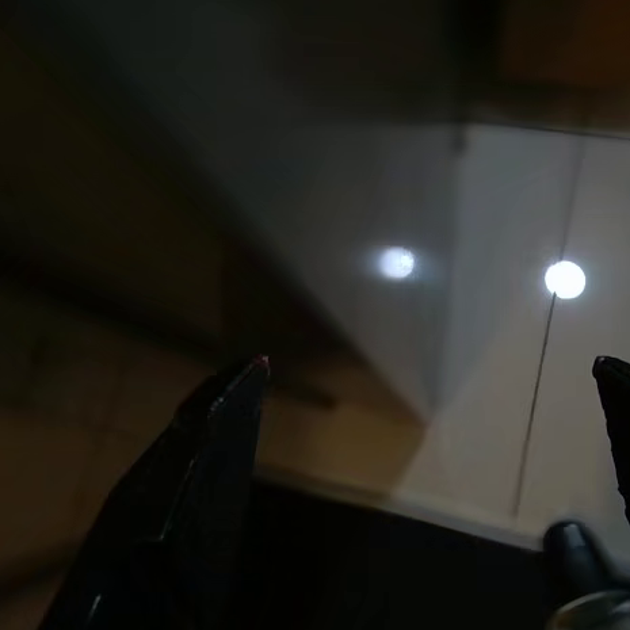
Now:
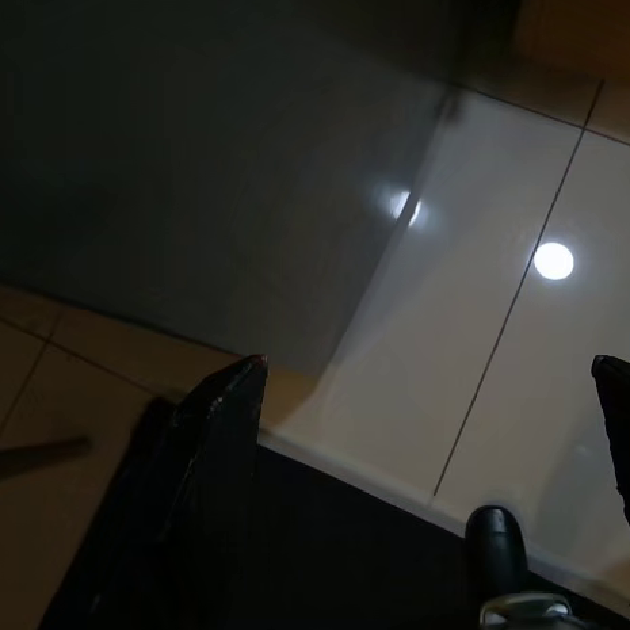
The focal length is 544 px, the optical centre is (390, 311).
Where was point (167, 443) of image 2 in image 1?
on the gripper
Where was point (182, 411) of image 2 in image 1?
on the gripper
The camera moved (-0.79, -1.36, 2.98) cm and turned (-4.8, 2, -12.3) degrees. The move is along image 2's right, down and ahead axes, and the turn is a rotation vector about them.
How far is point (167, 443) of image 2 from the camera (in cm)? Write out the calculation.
In image 1: it moves with the camera, so can't triangulate
Depth by eye ≈ 7.8 cm
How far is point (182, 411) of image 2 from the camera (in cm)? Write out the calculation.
In image 1: it moves with the camera, so can't triangulate
Depth by eye ≈ 8.5 cm
